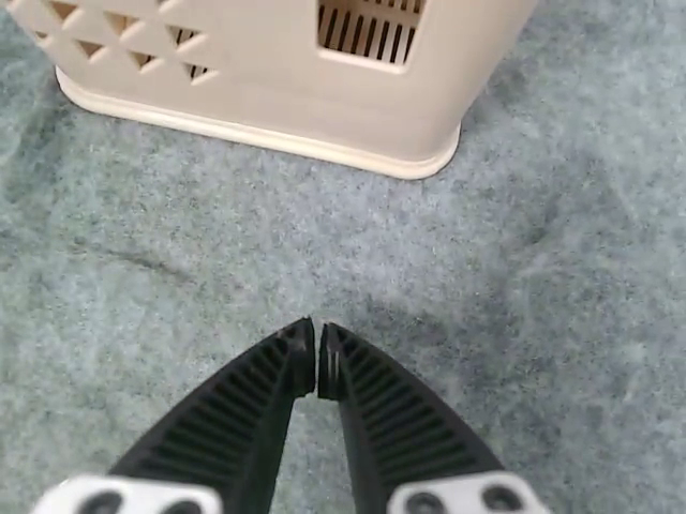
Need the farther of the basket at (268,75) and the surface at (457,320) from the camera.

The surface at (457,320) is farther.

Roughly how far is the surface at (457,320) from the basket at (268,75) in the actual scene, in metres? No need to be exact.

That's roughly 0.10 metres.

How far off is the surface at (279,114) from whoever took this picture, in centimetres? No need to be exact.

It's roughly 15 centimetres from the lens.

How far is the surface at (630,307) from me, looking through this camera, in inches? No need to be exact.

The camera is 6 inches from the surface at (630,307).

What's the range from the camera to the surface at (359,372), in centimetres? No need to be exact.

That's 11 centimetres.

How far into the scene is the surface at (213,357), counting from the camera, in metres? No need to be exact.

I'd estimate 0.15 metres.

